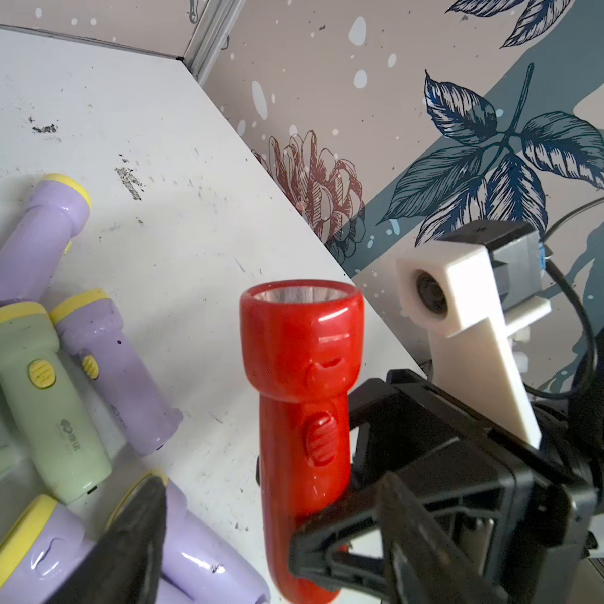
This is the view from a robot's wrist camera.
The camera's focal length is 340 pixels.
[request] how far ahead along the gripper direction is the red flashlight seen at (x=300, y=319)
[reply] 26 mm
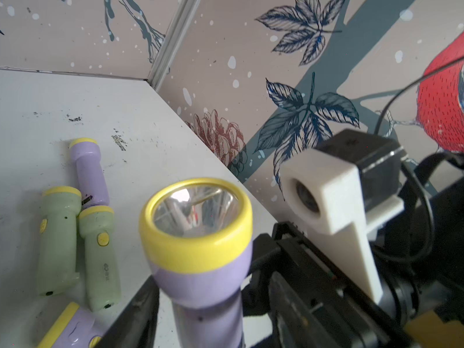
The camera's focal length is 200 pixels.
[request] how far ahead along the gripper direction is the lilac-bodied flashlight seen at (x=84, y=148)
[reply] 249 mm
